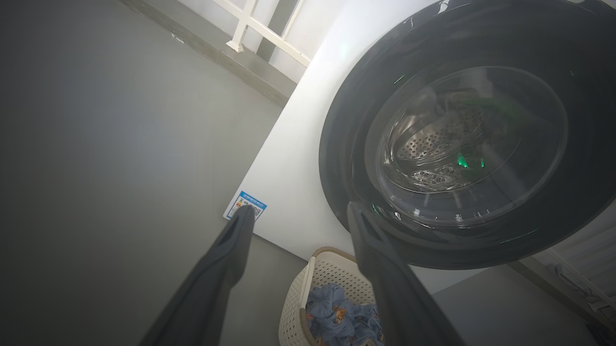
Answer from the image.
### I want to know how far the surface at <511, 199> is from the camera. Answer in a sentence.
The distance between the camera and the surface at <511, 199> comes out to 43.1 cm.

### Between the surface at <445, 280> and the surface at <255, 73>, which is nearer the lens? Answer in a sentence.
For the surface at <255, 73> versus the surface at <445, 280>, closer to the camera is the surface at <445, 280>.

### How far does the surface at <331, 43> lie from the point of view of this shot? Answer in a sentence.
The surface at <331, 43> is at a depth of 33.2 cm.

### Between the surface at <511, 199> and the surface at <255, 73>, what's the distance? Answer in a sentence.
Between the surface at <511, 199> and the surface at <255, 73>, the distance is 85.2 cm.

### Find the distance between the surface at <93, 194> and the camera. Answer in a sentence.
The surface at <93, 194> is at a depth of 45.0 cm.

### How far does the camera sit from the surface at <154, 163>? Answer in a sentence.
The distance between the camera and the surface at <154, 163> comes out to 57.6 cm.

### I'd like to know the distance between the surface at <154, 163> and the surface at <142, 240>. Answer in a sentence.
The direct distance between the surface at <154, 163> and the surface at <142, 240> works out to 20.5 cm.

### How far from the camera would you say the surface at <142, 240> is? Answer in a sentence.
The surface at <142, 240> sits 44.9 cm from the camera.

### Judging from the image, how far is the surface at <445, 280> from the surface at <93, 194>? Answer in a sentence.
The surface at <93, 194> lies at a distance from the surface at <445, 280> of about 80.7 cm.

